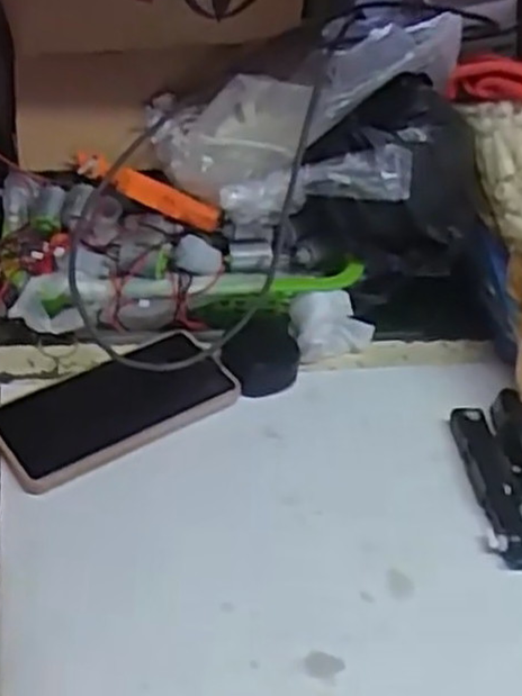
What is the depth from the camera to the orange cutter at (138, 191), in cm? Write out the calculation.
Edges: (74, 156), (220, 224)
Physical size parallel to the image plane ≈ 12.4 cm
Apparent size = sqrt((220 - 74)^2 + (224 - 156)^2) = 161 px
Focal length ≈ 880 px
Depth = focal length * physical size / apparent size = 880 * 12.4 / 161 = 67.8 cm
